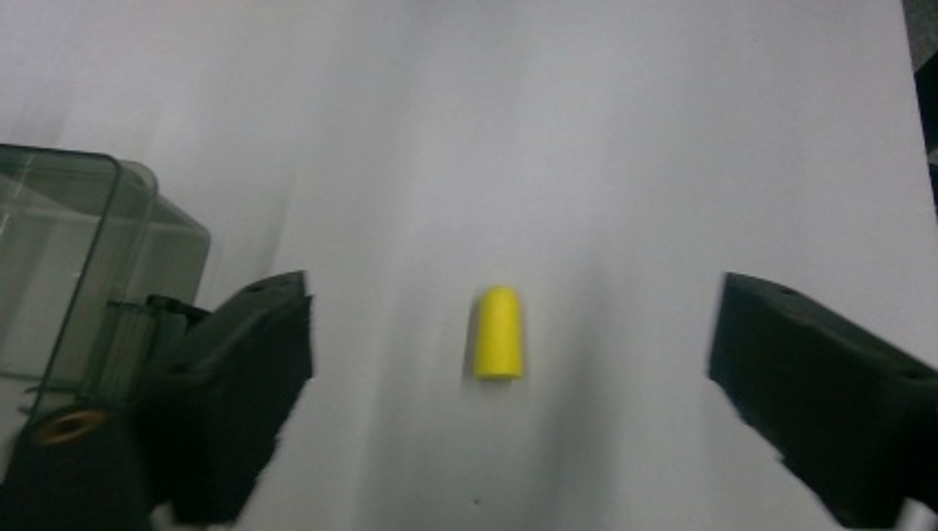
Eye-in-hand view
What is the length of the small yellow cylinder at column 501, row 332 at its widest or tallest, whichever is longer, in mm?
About 24 mm.
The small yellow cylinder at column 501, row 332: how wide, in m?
About 0.012 m across.
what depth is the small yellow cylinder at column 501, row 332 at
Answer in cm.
Its depth is about 12.3 cm.
